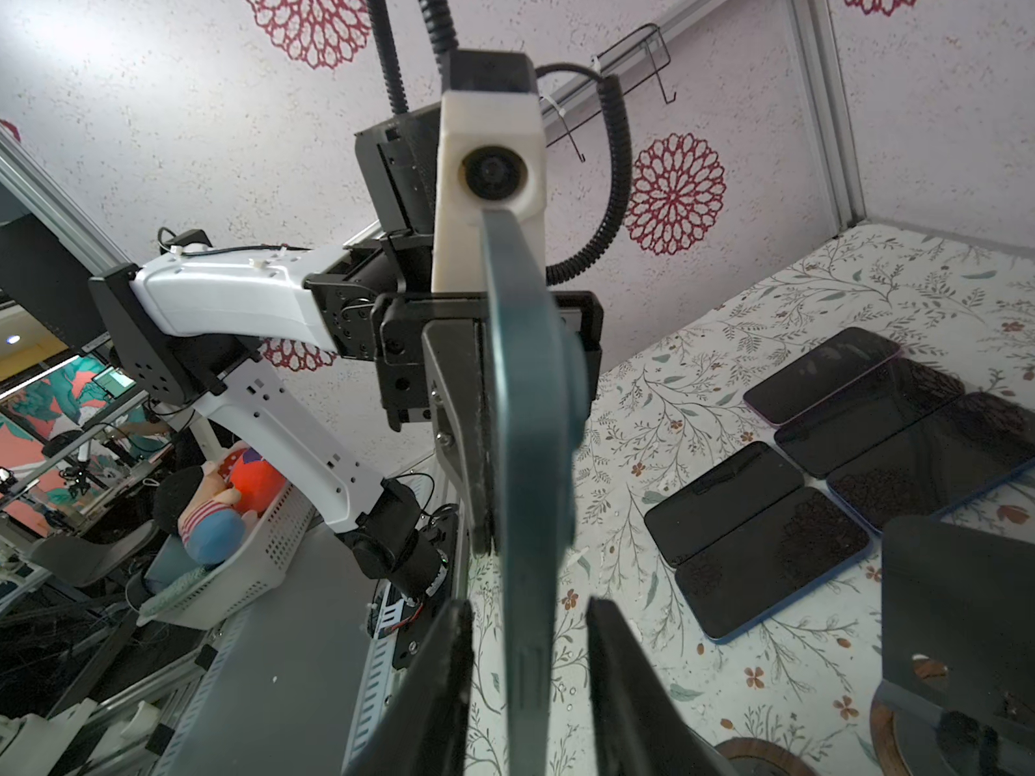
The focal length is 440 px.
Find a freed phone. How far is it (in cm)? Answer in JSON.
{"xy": [853, 351], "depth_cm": 47.3}
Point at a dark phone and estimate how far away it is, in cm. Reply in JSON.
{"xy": [983, 438], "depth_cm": 34.2}
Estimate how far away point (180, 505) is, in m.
0.744
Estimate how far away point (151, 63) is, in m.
0.568
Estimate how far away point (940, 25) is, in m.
0.461
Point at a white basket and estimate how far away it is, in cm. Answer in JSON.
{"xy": [250, 574], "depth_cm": 74.8}
